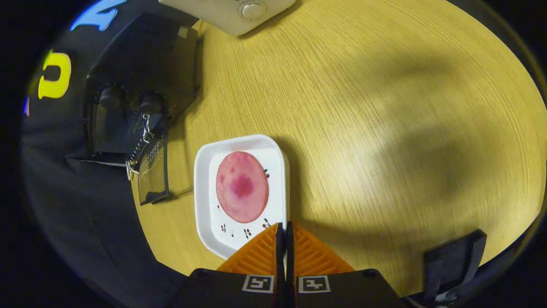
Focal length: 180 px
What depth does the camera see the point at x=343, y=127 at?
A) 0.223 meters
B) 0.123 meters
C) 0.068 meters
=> B)
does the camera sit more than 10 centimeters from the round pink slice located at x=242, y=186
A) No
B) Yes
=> B)
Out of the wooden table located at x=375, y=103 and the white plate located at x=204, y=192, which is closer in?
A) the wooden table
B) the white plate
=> A)
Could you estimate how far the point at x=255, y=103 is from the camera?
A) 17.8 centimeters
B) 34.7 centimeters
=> A)
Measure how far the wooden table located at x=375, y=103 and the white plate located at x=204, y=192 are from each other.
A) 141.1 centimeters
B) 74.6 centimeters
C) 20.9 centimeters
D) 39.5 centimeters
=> C)
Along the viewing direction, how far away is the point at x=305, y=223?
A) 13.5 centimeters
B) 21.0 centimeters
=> A)
